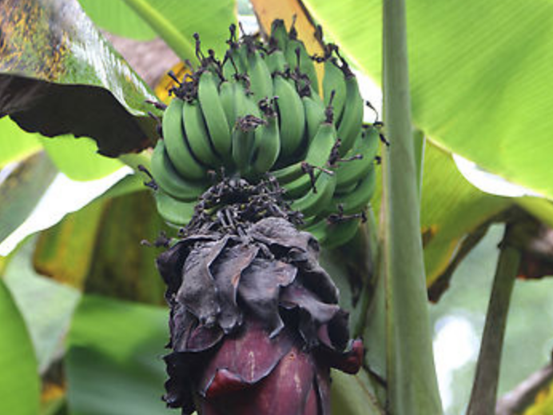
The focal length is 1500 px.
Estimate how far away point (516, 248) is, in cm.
263.2
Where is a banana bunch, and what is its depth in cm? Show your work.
Location: (270, 134)
Edge pixels: (163, 117), (375, 152)
Size in pixels = √((375 - 163)² + (152 - 117)²) = 215 px
Physical size ≈ 27.4 cm
Distance from the camera = focal length · physical size / size in pixels = 1500 · 27.4 / 215 = 191.2 cm
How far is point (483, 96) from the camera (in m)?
2.533
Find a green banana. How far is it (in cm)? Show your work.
Location: (243, 129)
Edge pixels: (242, 84), (243, 173)
Size in pixels = √((243 - 242)² + (173 - 84)²) = 89 px
Physical size ≈ 10.9 cm
Distance from the camera = focal length · physical size / size in pixels = 1500 · 10.9 / 89 = 183.7 cm
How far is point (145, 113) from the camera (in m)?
1.965
